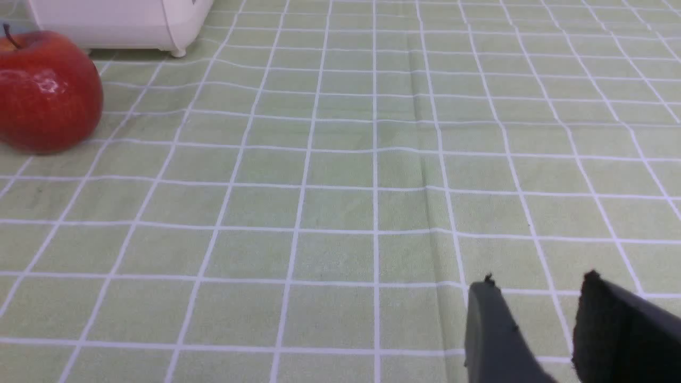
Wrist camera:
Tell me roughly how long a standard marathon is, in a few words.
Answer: About 42.2 kilometres
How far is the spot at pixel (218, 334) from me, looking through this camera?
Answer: 0.236 metres
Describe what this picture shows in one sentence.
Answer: A red apple and part of a white object sit at the upper left of a pale green cloth with a white grid pattern, with dark gripper fingers at the lower right.
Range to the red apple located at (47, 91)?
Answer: 0.298 metres
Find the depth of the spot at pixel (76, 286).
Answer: 0.256 metres
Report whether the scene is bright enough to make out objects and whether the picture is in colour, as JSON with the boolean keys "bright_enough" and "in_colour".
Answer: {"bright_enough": true, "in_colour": true}
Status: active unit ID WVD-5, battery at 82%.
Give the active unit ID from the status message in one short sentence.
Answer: The active unit ID is WVD-5.
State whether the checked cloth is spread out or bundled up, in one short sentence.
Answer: The checked cloth is spread out flat.
